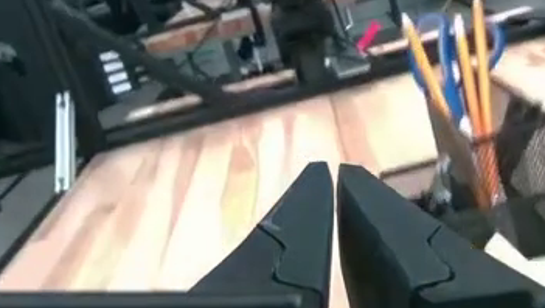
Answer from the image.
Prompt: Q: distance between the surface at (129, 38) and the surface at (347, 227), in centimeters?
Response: Somewhere around 190.5 cm.

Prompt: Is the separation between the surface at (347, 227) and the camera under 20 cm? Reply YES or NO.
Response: YES

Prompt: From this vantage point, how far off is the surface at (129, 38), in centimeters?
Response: I'd say 186.5 cm.

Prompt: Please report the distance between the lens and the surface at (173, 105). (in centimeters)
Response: Somewhere near 91.1 cm.

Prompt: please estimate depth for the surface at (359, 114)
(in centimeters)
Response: Somewhere near 65.4 cm.

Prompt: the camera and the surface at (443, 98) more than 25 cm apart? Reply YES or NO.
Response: YES

